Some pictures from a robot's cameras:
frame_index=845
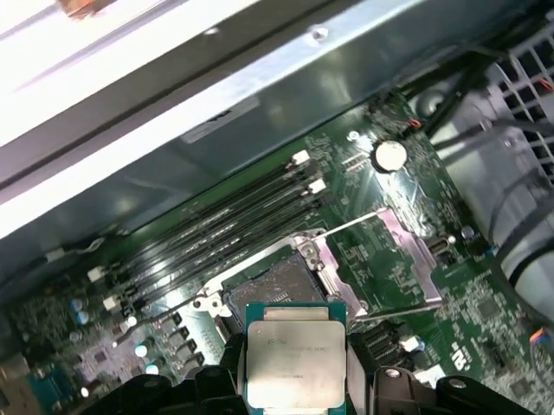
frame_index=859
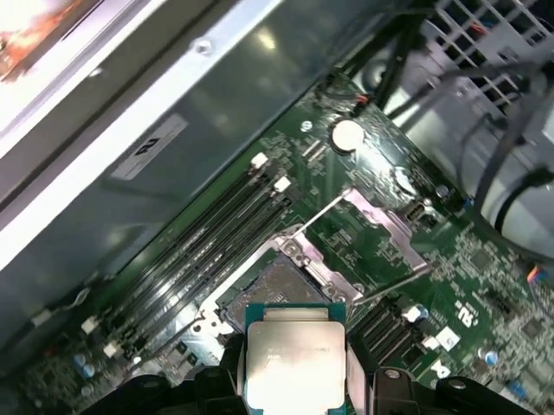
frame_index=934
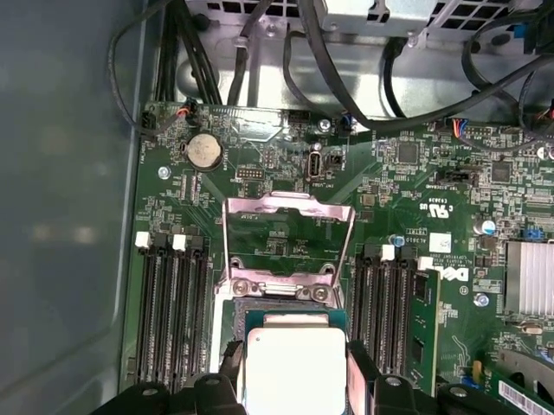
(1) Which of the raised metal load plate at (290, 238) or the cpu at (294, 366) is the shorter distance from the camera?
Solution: The cpu, by the look of it.
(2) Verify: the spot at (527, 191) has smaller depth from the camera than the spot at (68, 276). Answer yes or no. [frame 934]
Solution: no
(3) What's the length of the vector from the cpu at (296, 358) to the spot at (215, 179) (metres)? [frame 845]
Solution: Looks like 0.119 m.
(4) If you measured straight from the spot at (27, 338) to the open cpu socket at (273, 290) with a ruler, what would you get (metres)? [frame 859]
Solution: Estimated: 0.141 m.
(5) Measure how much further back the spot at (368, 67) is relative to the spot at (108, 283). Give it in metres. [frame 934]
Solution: by 0.040 m
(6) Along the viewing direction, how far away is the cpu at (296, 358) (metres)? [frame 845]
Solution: That's 0.149 m.
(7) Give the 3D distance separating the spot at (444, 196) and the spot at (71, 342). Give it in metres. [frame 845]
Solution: Looks like 0.271 m.
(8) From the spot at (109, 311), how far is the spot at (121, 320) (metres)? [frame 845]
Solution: I'd say 0.024 m.
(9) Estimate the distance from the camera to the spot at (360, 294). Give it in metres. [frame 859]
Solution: It's about 0.215 m away.
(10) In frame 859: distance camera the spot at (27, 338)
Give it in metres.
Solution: Somewhere near 0.184 m.
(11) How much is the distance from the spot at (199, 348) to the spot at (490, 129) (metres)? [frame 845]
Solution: Somewhere around 0.256 m.
